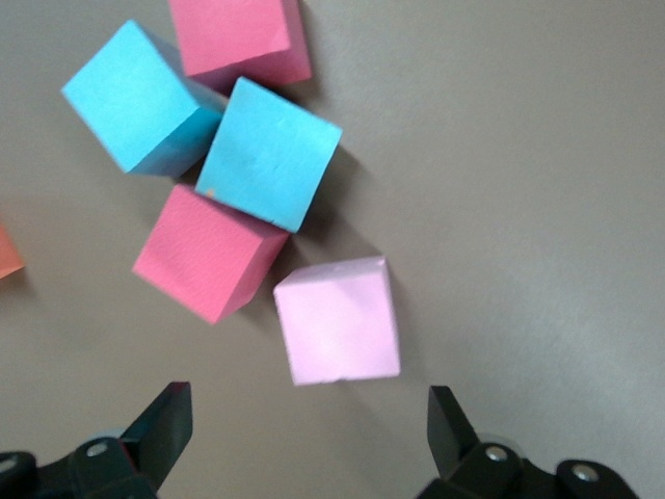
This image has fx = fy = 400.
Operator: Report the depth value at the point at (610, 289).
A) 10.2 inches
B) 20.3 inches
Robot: A
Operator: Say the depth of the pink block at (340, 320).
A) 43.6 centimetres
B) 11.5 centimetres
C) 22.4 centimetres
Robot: C
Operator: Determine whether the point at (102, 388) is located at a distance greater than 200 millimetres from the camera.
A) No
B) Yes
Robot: B
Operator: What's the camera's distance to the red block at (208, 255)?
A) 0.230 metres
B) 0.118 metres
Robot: A
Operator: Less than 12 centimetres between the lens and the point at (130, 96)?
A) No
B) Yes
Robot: A
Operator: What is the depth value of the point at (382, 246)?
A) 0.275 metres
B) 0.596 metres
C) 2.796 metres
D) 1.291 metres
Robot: A
